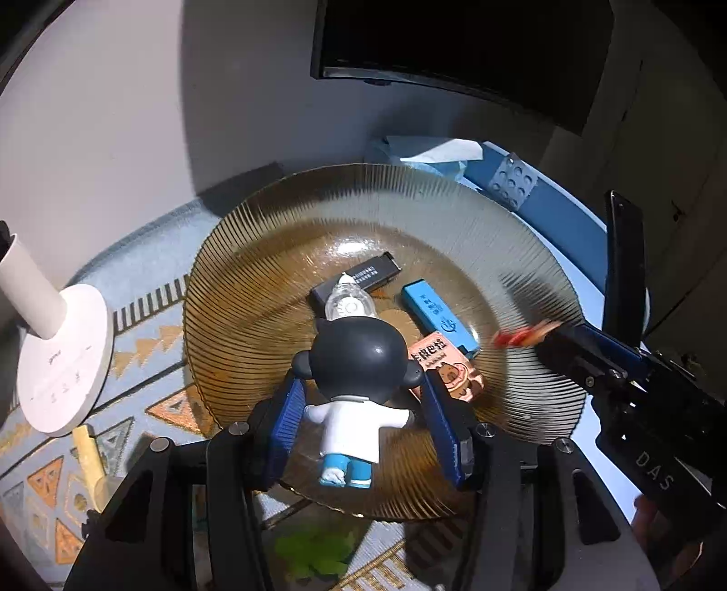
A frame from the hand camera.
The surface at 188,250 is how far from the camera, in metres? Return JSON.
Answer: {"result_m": 0.240}
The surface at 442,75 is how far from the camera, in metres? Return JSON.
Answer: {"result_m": 0.198}
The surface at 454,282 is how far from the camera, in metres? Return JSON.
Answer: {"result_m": 0.261}
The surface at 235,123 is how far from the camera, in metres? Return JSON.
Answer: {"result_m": 0.222}
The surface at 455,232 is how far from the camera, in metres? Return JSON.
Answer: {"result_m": 0.260}
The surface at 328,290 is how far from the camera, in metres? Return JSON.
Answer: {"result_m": 0.213}
